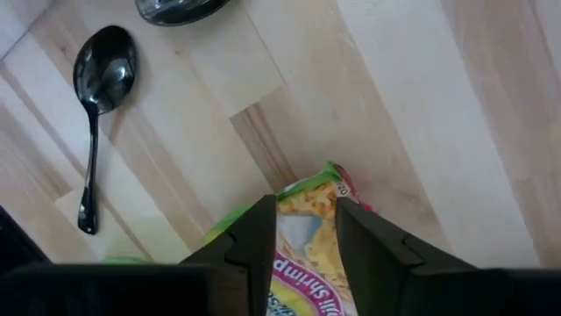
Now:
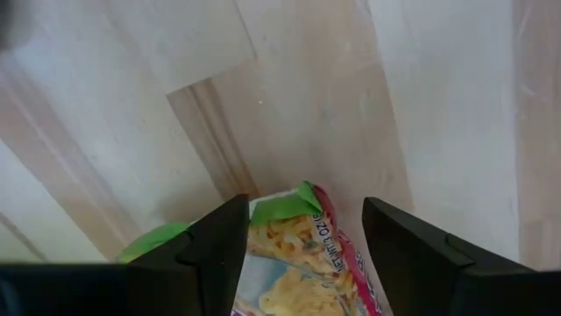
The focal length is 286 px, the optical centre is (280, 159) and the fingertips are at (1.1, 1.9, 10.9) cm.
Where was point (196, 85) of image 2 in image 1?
[249, 108]
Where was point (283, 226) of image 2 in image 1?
[316, 191]
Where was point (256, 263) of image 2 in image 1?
[299, 221]
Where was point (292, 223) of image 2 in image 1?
[321, 188]
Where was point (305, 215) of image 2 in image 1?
[329, 181]
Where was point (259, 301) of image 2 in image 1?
[304, 250]
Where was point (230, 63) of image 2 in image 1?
[270, 90]
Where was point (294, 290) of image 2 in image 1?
[328, 239]
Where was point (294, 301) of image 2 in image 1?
[330, 249]
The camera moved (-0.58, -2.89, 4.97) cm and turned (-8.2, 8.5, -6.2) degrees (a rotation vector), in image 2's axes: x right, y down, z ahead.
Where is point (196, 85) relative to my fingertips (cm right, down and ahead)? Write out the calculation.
In image 1: (249, 108)
Lens distortion: small
Without the rotation = (249, 108) rotated by (8.2, -8.5, 6.2) degrees = (211, 57)
Disparity in y = 57 - 85 = -28 px
Pixels from centre = 57 - 159 = -102 px
Depth = (focal length * move down - pixels from centre * move ahead) / disparity = (286 * (-2.89) - (-102) * 4.97) / (-28) = (-826.54 - (-506.94)) / (-28) = -319.6 / (-28) = 11.4 cm
Right of the camera = (x - centre x) * depth / focal length = (196 - 280) * 11.4 / 286 = -3.3 cm
Down from the camera = (y - centre y) * depth / focal length = (85 - 159) * 11.4 / 286 = -2.9 cm
From the fingertips = (right, down, depth) - fingertips = (-3.3, -2.9, 11.4) - (1.1, 1.9, 10.9) = (-4.4, -4.8, 0.5) cm
Between the fingers? no
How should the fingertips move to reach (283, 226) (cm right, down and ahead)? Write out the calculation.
In image 1: (316, 191)
Lens distortion: small
Without the rotation = (316, 191) rotated by (8.2, -8.5, 6.2) degrees = (272, 151)
Disparity in y = 151 - 226 = -75 px
Pixels from centre = 151 - 159 = -8 px
Depth = (focal length * move down - pixels from centre * move ahead) / disparity = (286 * (-2.89) - (-8) * 4.97) / (-75) = (-826.54 - (-39.76)) / (-75) = -786.78 / (-75) = 10.5 cm
Right of the camera = (x - centre x) * depth / focal length = (283 - 280) * 10.5 / 286 = 0.1 cm
Down from the camera = (y - centre y) * depth / focal length = (226 - 159) * 10.5 / 286 = 2.5 cm
From the fingertips = (right, down, depth) - fingertips = (0.1, 2.5, 10.5) - (1.1, 1.9, 10.9) = (-1.0, 0.6, -0.4) cm
Between the fingers? yes
